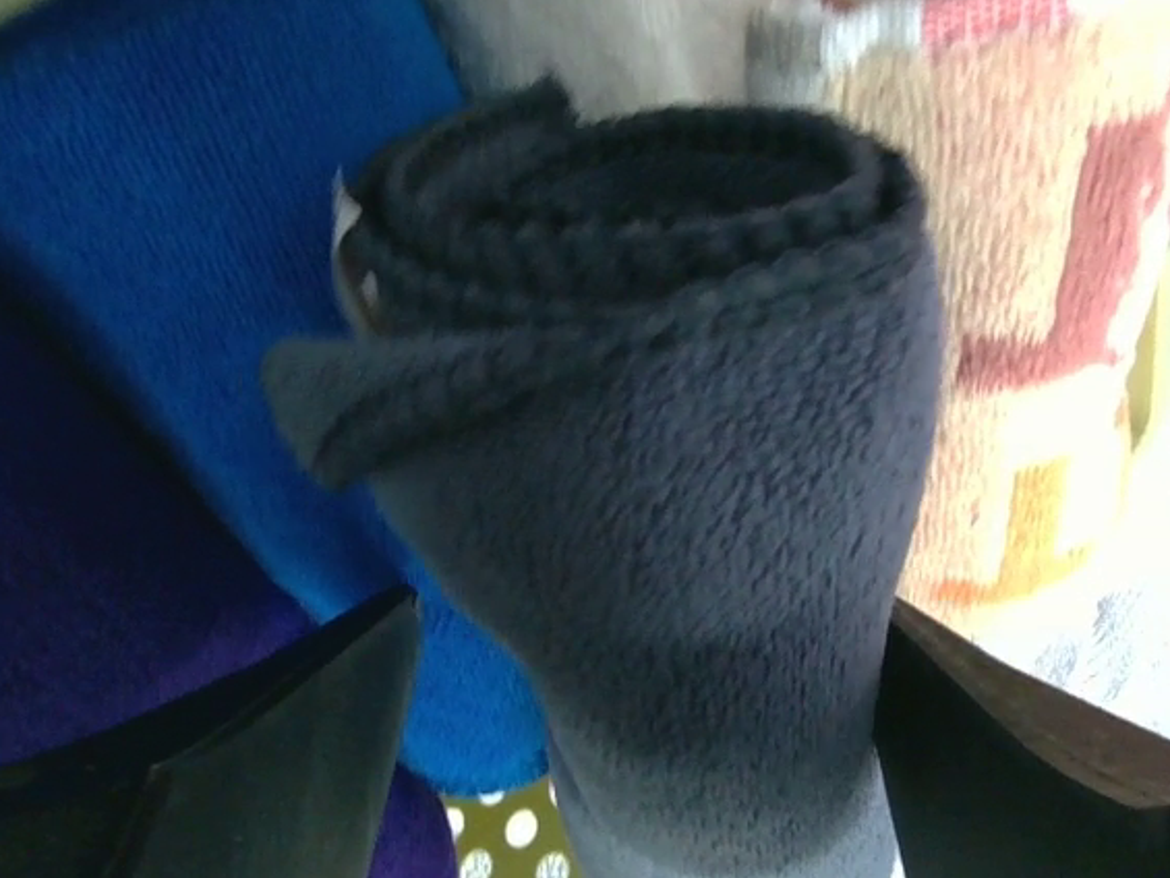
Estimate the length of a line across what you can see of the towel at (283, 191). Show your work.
True span ~ 6.8 cm
Endpoints: (100, 376), (434, 40)
Span in the image = sqrt((434 - 100)**2 + (376 - 40)**2) = 474 px
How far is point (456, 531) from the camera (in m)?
0.089
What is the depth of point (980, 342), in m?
0.142
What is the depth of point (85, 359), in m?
0.125
